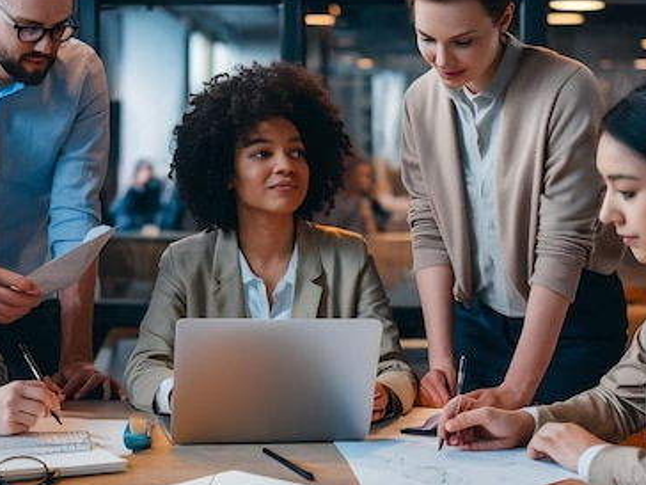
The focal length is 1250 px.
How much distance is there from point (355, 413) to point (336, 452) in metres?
0.10

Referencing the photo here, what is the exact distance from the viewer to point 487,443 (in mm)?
2042

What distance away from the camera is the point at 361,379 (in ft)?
6.73

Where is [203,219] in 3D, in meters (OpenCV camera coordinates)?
(-0.26, -0.05, 2.74)

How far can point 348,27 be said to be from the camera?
4789 mm

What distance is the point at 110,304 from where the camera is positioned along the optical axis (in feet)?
11.3

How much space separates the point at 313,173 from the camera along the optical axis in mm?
2804

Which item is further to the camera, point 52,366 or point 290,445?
point 52,366

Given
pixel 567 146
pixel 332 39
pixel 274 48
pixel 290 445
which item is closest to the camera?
pixel 290 445

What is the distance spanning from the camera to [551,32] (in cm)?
337

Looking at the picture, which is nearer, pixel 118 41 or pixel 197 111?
pixel 197 111

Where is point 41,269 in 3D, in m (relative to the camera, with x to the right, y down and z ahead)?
(-0.51, 0.05, 2.29)

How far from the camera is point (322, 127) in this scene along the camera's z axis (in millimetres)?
2791

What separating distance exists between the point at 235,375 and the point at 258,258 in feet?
2.14

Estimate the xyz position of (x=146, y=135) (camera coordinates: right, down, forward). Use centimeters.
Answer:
(-80, -48, 569)

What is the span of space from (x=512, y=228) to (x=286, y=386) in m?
0.74

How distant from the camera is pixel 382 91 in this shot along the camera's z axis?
24.2 feet

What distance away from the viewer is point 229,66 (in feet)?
9.43

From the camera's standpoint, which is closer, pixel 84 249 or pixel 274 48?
pixel 84 249

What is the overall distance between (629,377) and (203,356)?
29.8 inches

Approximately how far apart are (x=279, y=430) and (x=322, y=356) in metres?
0.14

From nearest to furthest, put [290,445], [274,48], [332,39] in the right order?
1. [290,445]
2. [274,48]
3. [332,39]

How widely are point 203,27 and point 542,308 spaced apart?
1.99 meters
